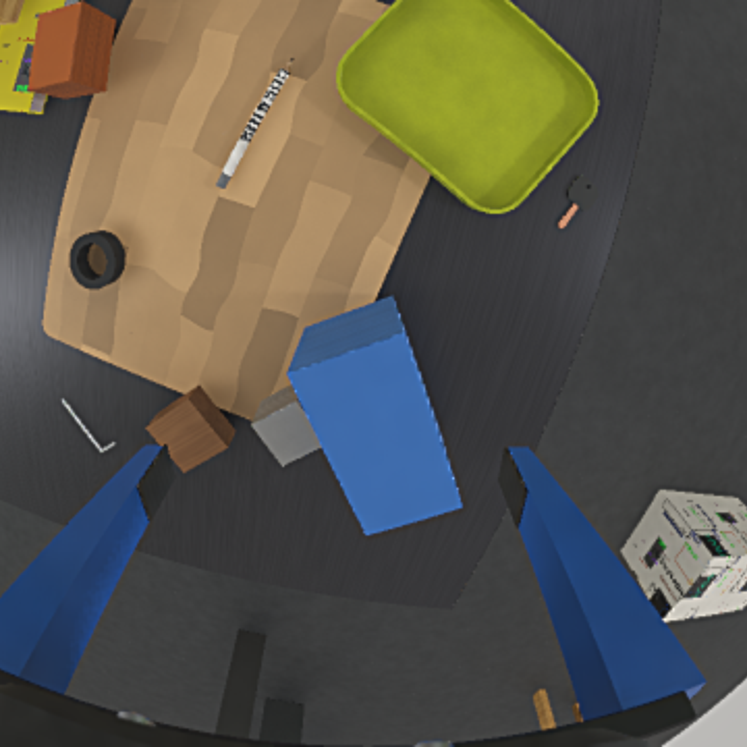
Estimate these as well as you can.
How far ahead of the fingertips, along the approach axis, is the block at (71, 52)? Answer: 19.5 cm
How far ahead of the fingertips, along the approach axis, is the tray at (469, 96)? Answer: 25.1 cm
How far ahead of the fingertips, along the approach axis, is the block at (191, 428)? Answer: 21.8 cm
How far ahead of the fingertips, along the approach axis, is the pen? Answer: 24.4 cm
